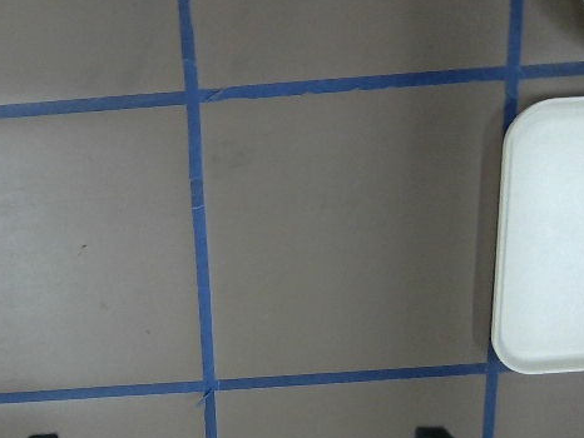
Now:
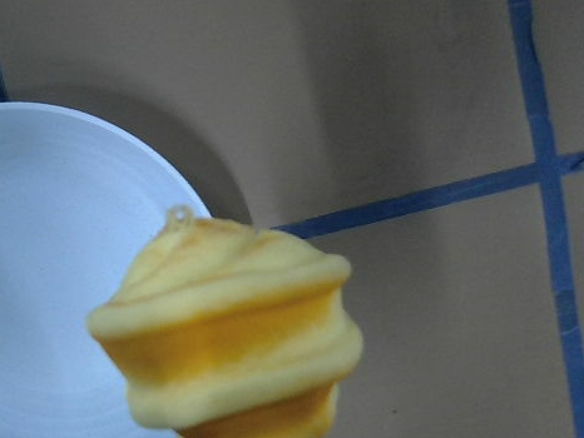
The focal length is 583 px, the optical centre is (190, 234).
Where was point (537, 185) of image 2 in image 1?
[184, 106]
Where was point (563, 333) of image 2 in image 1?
[194, 208]
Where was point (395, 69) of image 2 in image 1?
[104, 11]
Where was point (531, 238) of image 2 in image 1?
[179, 140]
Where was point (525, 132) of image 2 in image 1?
[180, 69]
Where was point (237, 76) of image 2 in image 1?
out of view
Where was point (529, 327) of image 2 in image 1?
[173, 200]
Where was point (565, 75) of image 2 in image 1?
[207, 38]
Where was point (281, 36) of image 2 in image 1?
out of view
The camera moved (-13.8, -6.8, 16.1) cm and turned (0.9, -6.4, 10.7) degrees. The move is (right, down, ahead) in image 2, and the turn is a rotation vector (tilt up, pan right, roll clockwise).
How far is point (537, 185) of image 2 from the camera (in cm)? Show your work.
In image 1: (184, 106)
Lens distortion: small
With the camera's turn undone = (184, 106) rotated by (-0.9, 6.4, -10.7) degrees = (226, 112)
Parallax in x = 226 - 537 = -311 px
Pixels from centre = 226 - 190 = 36 px
Depth = (focal length * move right - pixels from centre * move ahead) / parallax = (583 * (-13.8) - 36 * 16.1) / (-311) = (-8045.4 - 579.6) / (-311) = -8625 / (-311) = 27.7 cm
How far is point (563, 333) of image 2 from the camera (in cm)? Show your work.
In image 1: (194, 208)
Lens distortion: small
With the camera's turn undone = (194, 208) rotated by (-0.9, 6.4, -10.7) degrees = (255, 211)
Parallax in x = 255 - 563 = -308 px
Pixels from centre = 255 - 190 = 65 px
Depth = (focal length * move right - pixels from centre * move ahead) / parallax = (583 * (-13.8) - 65 * 16.1) / (-308) = (-8045.4 - 1046.5) / (-308) = -9091.9 / (-308) = 29.5 cm
